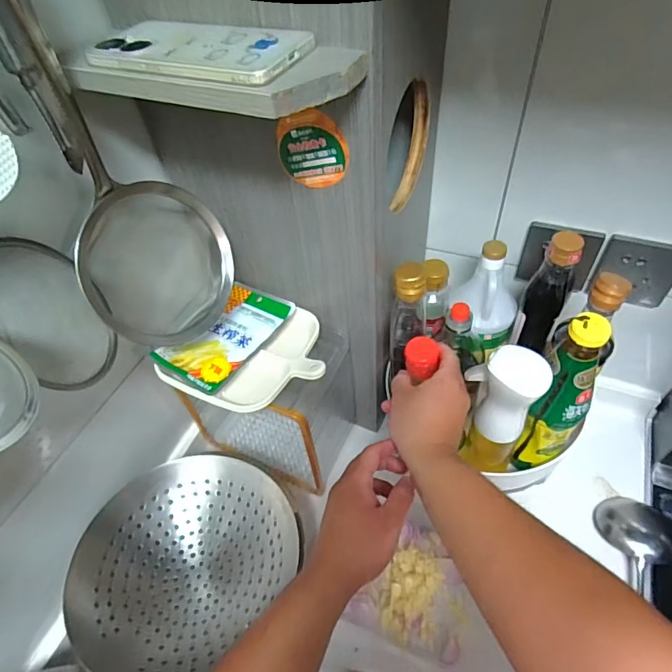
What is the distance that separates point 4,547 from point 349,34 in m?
0.56

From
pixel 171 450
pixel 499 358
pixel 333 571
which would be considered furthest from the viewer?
pixel 171 450

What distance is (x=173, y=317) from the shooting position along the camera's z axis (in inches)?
19.21

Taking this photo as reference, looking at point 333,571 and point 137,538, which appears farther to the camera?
point 137,538

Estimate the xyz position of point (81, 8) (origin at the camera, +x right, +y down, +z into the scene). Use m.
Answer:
(-0.212, -0.272, 0.382)

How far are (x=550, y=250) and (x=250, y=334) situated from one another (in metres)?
0.35

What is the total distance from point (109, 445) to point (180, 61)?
0.44 meters

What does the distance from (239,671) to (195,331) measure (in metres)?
0.31

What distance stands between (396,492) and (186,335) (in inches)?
10.68

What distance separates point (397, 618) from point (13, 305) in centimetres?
52.9

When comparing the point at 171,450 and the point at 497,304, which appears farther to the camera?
the point at 171,450

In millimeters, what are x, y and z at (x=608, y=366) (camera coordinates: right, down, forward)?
(497, 56, 837)

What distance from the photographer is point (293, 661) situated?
1.034ft

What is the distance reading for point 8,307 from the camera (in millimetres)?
354

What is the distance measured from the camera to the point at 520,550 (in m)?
0.30

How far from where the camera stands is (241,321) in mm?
552

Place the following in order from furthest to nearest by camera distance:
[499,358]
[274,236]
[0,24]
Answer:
[274,236], [499,358], [0,24]

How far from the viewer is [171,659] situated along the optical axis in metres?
0.48

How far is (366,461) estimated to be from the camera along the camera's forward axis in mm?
413

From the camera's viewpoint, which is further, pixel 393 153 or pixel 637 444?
pixel 637 444

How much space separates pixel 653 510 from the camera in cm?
62.4

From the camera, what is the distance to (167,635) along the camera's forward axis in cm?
51.0

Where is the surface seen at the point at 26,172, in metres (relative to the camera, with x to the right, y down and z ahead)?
(-0.254, -0.134, 0.377)
